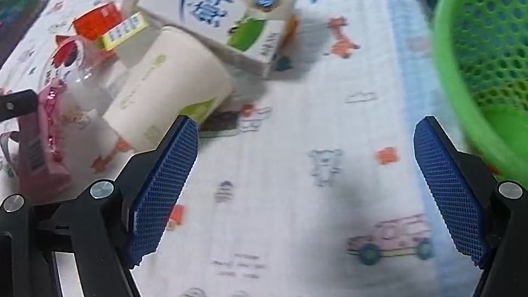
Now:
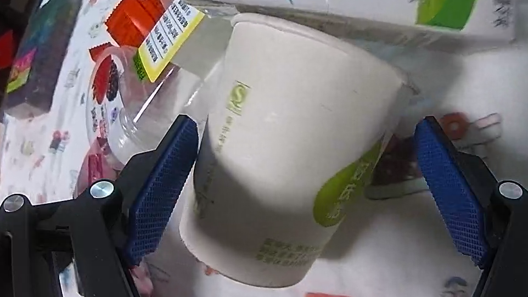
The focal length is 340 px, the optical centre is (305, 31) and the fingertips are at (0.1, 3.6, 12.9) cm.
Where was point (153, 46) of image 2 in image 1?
[113, 34]
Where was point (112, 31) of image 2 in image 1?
[77, 28]
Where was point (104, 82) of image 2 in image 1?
[64, 55]
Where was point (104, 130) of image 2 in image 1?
[55, 83]
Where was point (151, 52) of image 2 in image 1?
[110, 37]
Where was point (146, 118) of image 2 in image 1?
[93, 74]
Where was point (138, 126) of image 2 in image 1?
[87, 80]
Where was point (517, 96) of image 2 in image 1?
[284, 102]
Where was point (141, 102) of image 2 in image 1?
[91, 67]
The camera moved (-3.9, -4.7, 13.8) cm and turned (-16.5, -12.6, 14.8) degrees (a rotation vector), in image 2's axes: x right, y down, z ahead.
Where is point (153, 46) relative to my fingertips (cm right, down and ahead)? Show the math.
Same point in image 1: (113, 34)
Lens distortion: too large to triangulate
Depth: about 15.1 cm
Right of the camera: about -7.3 cm
Down from the camera: about 0.7 cm
From the fingertips = (right, down, depth) - fingertips = (-7.3, 0.7, 15.1) - (0.1, 3.6, 12.9) = (-7.4, -2.9, 2.2) cm
Between the fingers? no
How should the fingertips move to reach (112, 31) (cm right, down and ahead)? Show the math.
Same point in image 1: (77, 28)
Lens distortion: too large to triangulate
Depth: about 25.4 cm
Right of the camera: about -16.3 cm
Down from the camera: about 0.0 cm
From the fingertips = (right, down, depth) - fingertips = (-16.3, 0.0, 25.4) - (0.1, 3.6, 12.9) = (-16.4, -3.6, 12.5) cm
Between the fingers? no
